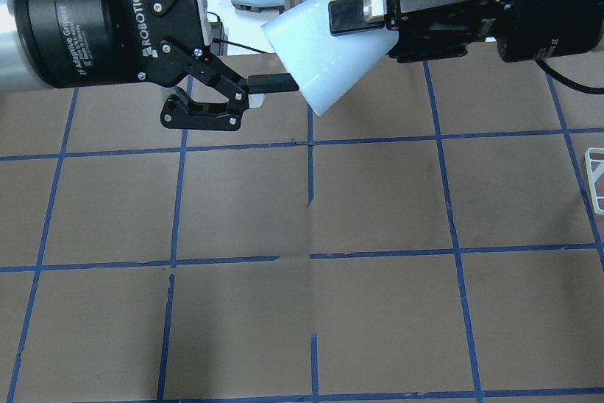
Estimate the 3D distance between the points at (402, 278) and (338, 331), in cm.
14.2
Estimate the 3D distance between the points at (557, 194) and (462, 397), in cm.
40.6
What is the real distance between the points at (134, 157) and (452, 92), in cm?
63.5
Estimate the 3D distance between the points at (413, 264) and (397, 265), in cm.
2.8
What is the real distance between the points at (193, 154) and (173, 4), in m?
0.673
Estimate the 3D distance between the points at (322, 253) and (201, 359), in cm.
26.6
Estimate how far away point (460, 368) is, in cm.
79.5
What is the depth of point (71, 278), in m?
0.895
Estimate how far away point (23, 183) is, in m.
0.984
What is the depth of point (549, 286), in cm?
83.7
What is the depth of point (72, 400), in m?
0.802
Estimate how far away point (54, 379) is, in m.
0.822
